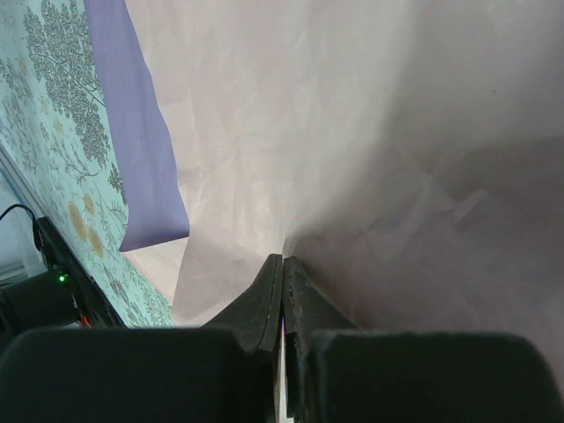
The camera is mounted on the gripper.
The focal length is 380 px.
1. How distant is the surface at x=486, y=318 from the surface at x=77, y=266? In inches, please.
16.0
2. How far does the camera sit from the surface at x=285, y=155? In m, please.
0.130
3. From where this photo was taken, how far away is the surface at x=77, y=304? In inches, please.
15.5
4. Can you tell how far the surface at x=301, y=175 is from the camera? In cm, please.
12.8
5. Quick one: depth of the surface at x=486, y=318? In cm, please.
9.8
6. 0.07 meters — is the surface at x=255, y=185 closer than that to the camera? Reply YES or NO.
NO
